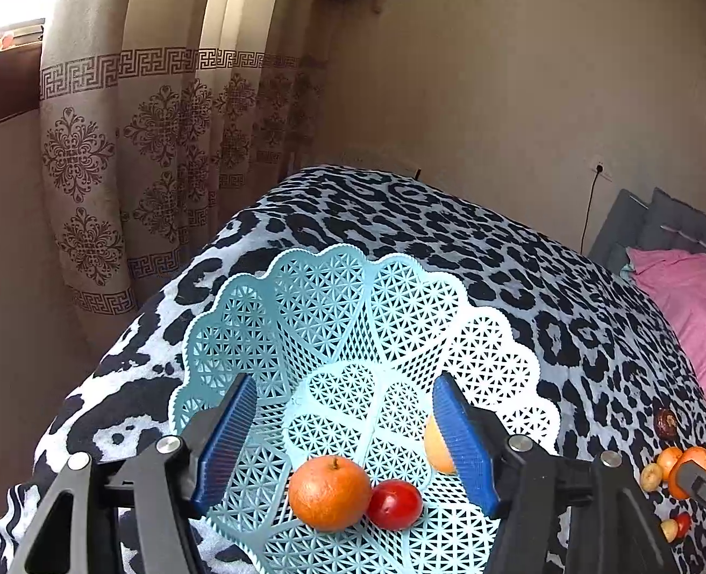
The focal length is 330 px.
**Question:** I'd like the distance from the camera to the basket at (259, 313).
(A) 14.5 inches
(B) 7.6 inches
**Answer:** B

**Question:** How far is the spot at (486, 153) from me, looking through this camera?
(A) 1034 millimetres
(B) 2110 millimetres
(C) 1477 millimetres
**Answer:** C

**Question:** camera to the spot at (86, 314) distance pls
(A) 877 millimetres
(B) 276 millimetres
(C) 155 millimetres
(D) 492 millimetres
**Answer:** D

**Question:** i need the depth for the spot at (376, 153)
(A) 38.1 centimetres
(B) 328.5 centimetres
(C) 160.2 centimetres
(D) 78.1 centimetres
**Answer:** C

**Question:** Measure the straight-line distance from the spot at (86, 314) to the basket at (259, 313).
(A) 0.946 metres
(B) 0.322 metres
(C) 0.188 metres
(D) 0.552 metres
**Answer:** D

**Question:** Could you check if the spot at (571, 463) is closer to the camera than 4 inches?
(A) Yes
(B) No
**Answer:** A

